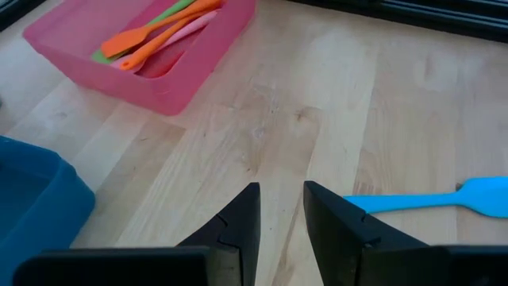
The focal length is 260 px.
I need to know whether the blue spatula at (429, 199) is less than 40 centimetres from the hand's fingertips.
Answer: Yes
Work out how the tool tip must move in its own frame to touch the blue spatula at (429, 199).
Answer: Right: 15.1 centimetres / down: 7.3 centimetres / forward: 11.0 centimetres
